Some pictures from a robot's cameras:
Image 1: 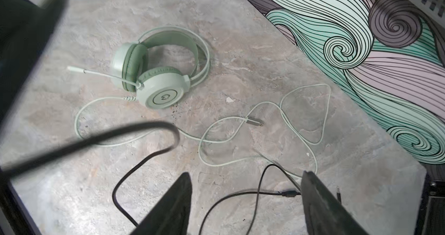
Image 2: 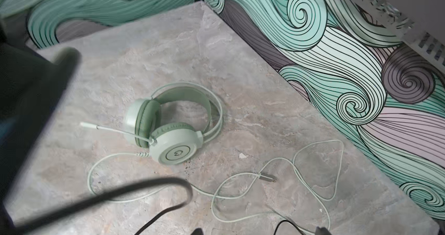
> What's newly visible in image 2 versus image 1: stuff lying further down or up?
up
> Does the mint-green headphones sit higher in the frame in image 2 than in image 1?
no
